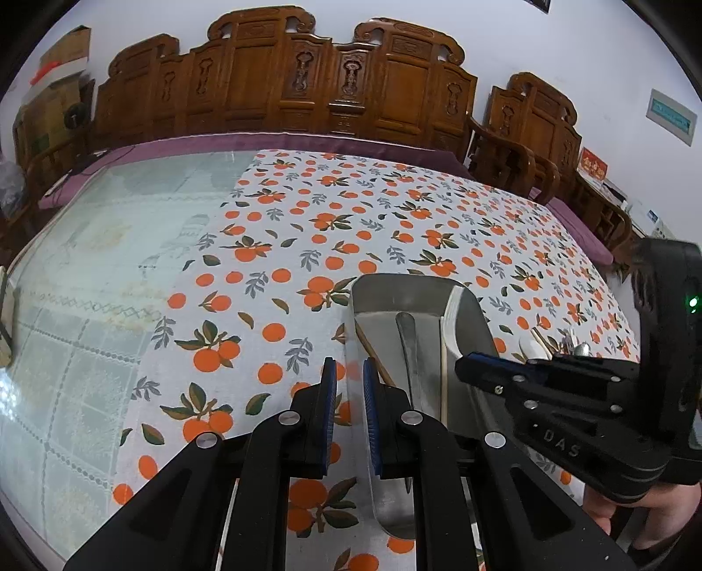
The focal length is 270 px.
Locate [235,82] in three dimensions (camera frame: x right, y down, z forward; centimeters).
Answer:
(-52.7, -99.2, 85.7)

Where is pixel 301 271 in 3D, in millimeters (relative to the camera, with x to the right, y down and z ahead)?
(-56, -31, 301)

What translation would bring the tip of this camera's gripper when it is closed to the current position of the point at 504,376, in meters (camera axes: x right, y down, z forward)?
(0.092, 0.011, 0.007)

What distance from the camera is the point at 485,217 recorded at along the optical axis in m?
0.481

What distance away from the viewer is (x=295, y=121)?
100.4cm

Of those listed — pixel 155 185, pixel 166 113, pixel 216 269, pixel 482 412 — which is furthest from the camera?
pixel 166 113

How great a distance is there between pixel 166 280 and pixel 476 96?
1.480 metres

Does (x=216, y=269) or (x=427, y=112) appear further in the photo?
(x=427, y=112)

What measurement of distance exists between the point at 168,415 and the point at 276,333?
5.02 inches

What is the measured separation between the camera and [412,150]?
1032mm

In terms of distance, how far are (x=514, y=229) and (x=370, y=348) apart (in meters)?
0.443

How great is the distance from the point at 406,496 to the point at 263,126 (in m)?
1.329

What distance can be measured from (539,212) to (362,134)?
828 millimetres

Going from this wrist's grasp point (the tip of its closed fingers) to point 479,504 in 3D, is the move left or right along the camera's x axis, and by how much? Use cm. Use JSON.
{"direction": "right", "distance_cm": 3.6}

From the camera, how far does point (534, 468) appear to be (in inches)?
1.95

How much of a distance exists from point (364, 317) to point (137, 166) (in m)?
0.701

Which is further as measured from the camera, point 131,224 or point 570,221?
point 570,221

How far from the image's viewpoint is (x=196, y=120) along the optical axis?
93.1 cm

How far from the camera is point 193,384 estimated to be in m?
0.195

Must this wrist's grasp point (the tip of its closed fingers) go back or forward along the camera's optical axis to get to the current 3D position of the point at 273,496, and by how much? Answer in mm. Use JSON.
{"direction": "back", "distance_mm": 83}

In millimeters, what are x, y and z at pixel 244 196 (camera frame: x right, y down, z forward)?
(-174, -167, 394)

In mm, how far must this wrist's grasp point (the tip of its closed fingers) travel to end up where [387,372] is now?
110

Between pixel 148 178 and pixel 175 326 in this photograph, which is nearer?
pixel 175 326

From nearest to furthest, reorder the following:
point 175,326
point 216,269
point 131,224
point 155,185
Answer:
point 175,326 < point 216,269 < point 131,224 < point 155,185

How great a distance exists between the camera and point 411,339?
0.848 ft

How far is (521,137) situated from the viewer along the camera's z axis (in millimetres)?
1032

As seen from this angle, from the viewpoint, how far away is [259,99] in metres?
0.923
